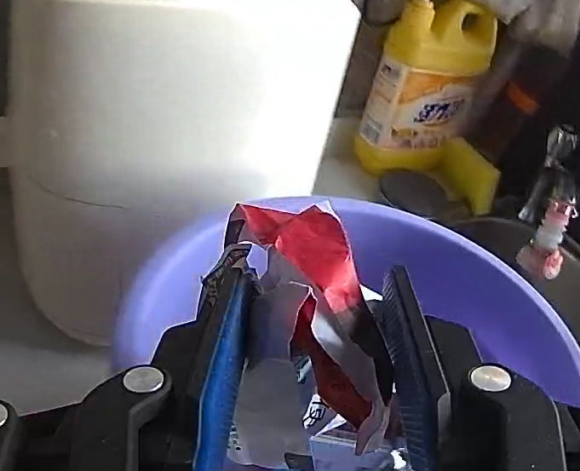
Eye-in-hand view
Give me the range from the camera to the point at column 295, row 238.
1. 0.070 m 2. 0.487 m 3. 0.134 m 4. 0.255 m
3
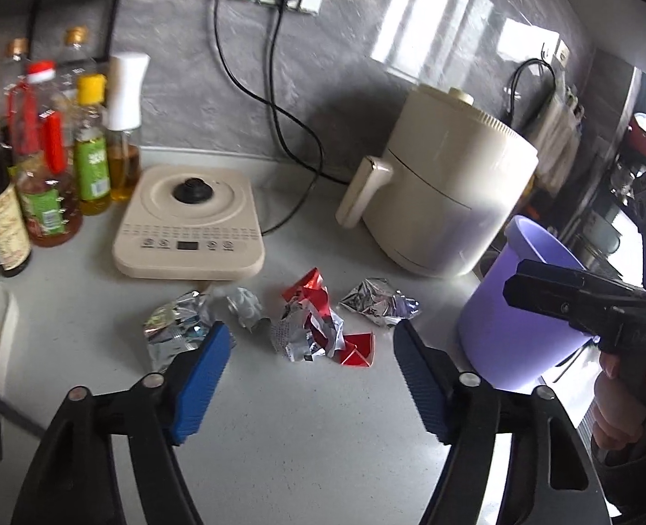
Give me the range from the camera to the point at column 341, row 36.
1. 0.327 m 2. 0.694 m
1
